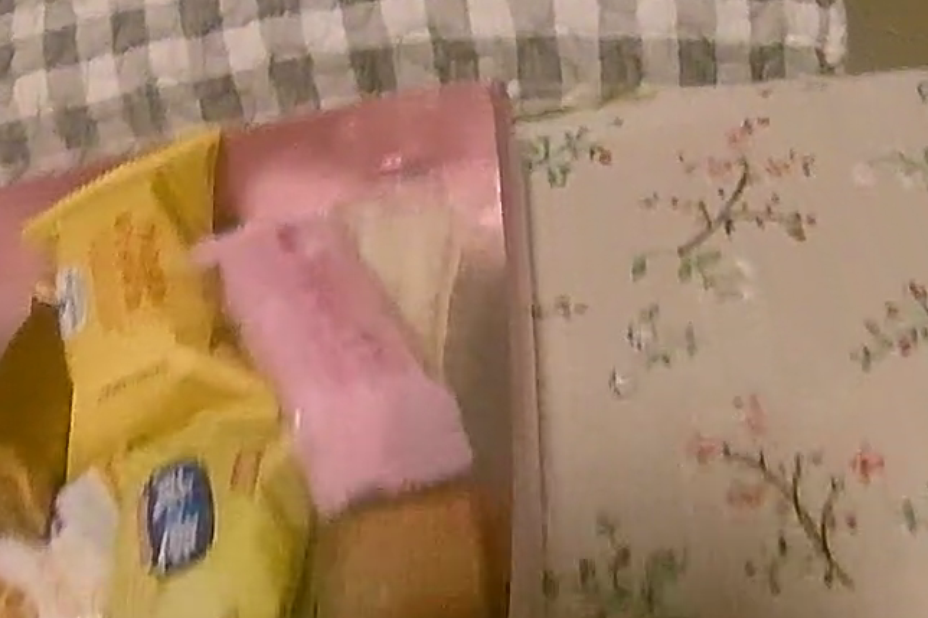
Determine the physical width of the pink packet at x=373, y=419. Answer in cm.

approximately 3.6 centimetres

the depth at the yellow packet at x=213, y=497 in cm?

approximately 27.4 centimetres

